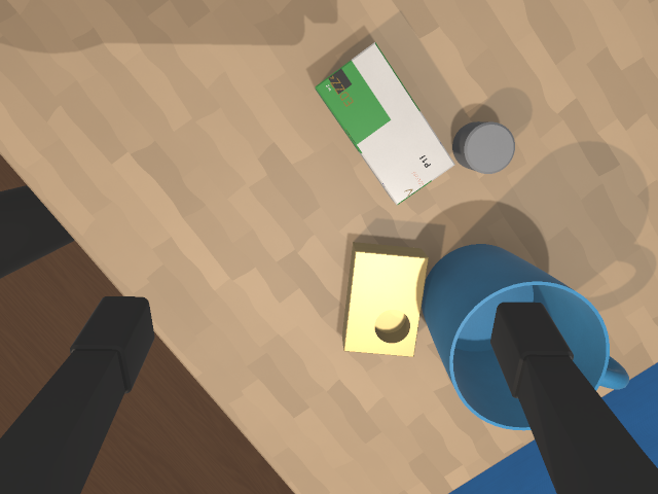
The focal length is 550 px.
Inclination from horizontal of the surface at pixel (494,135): 0°
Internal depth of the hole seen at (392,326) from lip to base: 1.6 centimetres
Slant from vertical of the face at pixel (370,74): 90°
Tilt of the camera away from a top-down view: 13°
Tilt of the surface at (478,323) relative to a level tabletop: 0°
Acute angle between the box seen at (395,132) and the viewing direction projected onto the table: 31°
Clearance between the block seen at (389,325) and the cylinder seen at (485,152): 5.7 centimetres
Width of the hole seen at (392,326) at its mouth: 2.2 centimetres
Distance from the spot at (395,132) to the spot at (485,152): 5.2 centimetres
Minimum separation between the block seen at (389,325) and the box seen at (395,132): 3.0 centimetres
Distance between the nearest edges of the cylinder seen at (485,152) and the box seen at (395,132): 0.6 centimetres
